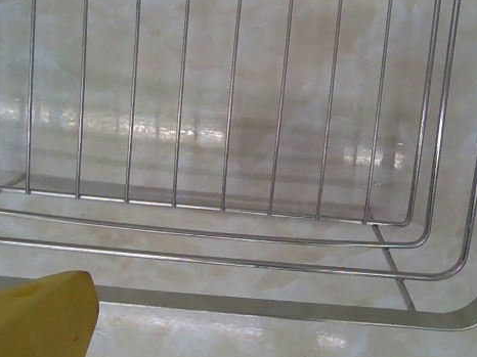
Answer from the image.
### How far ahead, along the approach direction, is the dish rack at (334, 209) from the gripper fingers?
Roughly 6.3 in.

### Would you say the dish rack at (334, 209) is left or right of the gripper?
Right.

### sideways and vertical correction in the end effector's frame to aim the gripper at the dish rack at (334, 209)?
Right by 1.2 in and down by 3.6 in.

